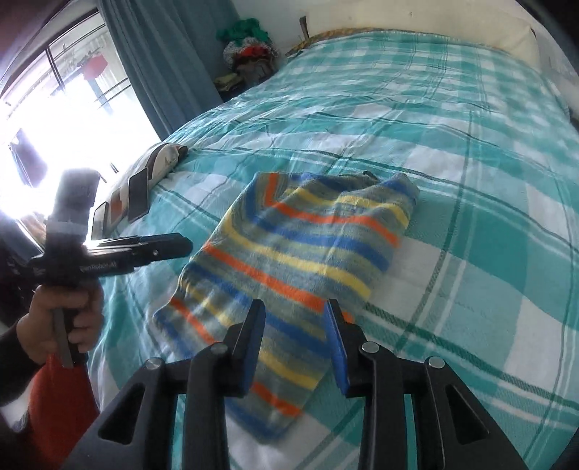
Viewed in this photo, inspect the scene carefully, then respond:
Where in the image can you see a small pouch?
[167, 159]

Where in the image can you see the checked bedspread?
(489, 224)

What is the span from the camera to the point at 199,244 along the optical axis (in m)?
0.272

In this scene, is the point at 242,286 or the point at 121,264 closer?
the point at 121,264

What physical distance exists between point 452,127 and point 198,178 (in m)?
0.494

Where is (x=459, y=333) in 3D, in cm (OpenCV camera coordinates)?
(11.8, 6.1, 11.7)

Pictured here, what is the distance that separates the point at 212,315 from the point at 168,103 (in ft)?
6.232

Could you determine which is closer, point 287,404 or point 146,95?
point 287,404

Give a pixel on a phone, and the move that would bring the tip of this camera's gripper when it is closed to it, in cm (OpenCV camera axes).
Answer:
(138,195), offset (-40.5, -17.6, 34.1)

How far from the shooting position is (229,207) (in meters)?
0.302

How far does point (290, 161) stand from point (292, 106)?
347mm

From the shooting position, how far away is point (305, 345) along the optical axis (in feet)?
0.467

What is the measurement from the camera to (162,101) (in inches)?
49.75

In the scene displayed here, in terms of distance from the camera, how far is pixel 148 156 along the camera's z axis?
0.534 meters

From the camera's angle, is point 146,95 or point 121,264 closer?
point 121,264

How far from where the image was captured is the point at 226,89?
155.0cm

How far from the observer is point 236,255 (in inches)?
8.89

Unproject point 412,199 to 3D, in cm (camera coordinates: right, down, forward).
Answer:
(11.3, -4.6, 18.4)

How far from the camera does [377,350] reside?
0.071 metres

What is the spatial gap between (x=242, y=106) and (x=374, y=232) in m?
0.868
